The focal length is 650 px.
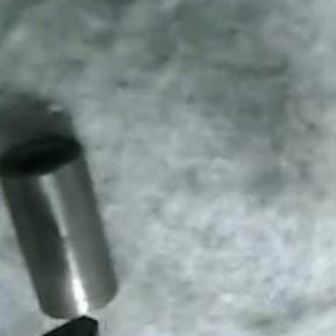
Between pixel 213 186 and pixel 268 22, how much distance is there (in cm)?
3.5

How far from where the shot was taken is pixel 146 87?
12.7 cm

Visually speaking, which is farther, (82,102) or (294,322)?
(294,322)

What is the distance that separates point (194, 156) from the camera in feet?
0.436

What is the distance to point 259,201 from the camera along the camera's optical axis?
13.7 centimetres

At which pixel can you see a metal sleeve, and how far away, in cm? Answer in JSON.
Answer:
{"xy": [56, 222], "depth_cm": 12.9}

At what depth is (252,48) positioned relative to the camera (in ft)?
0.404

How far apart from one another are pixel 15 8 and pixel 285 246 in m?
0.073

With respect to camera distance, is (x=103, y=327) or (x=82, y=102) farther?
(x=103, y=327)

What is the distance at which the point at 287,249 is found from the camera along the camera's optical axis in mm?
142

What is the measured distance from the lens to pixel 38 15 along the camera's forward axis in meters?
0.121

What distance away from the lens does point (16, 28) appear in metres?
0.123

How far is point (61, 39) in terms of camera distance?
0.123 meters

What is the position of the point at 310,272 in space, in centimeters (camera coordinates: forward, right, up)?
(14.5, 3.2, -2.3)

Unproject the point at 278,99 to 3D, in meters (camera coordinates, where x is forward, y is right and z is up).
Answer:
(0.128, 0.021, 0.013)

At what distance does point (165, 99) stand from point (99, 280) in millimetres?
41

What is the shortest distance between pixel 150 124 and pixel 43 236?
0.102ft
